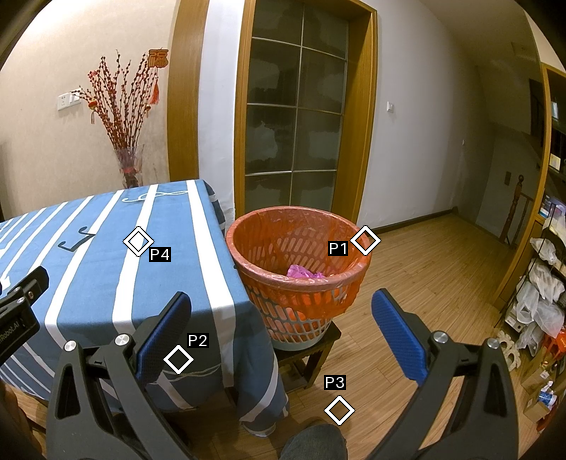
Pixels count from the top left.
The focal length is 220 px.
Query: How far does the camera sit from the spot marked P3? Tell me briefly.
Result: Estimated at 26.1 in.
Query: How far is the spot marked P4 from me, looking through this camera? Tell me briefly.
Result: About 13.5 in.
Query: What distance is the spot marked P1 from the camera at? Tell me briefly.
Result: Depth: 16.6 in.
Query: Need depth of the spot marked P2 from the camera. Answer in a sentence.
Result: I'd say 9.7 in.
